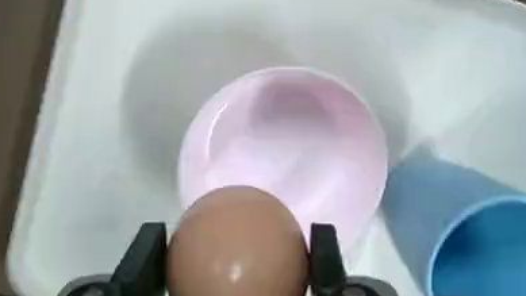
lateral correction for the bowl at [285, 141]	right
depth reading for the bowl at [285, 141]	13 inches
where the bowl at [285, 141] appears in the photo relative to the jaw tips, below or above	above
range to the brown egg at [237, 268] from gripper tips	1 inch
